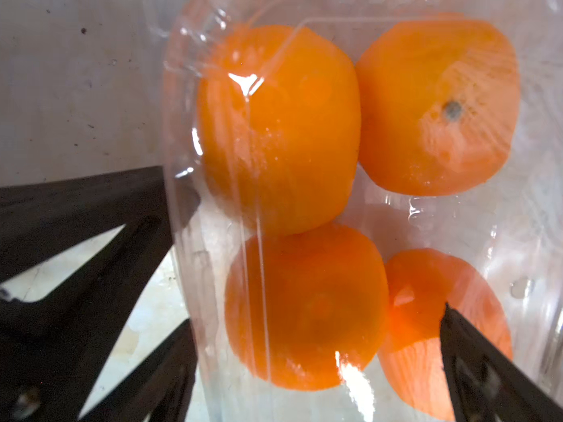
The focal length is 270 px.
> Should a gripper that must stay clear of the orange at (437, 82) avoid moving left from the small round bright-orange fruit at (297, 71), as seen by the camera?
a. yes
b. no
b
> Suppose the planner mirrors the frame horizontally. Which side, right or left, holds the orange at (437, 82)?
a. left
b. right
a
